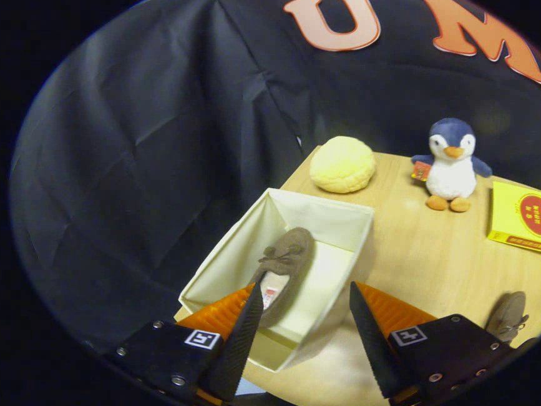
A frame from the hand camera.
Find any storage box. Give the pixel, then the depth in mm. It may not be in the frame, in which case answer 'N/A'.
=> (x=225, y=254), 317 mm
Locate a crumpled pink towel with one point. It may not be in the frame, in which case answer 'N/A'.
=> N/A
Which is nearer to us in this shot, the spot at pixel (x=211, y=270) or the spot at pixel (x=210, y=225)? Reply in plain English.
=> The nearer one is the spot at pixel (x=211, y=270).
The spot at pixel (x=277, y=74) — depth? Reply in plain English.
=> 679 mm from the camera.
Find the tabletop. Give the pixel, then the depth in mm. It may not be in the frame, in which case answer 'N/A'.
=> (x=419, y=257), 304 mm
